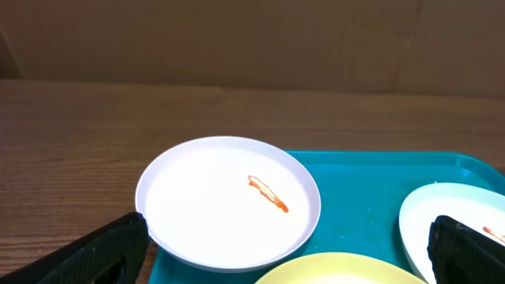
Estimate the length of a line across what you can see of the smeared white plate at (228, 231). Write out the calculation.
True size ≈ 17.8 cm
Edges: (136, 204), (320, 204)
Apparent size = 320 - 136 = 184 px
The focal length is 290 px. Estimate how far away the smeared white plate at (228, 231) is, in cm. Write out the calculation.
Distance from the camera = focal length * true size / apparent size = 290 * 17.8 / 184 = 28.1 cm
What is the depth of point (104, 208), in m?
0.302
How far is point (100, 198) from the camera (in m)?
0.315
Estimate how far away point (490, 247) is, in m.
0.071
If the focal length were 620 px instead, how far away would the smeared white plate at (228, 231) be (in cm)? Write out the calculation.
Distance from the camera = focal length * true size / apparent size = 620 * 17.8 / 184 = 60.0 cm
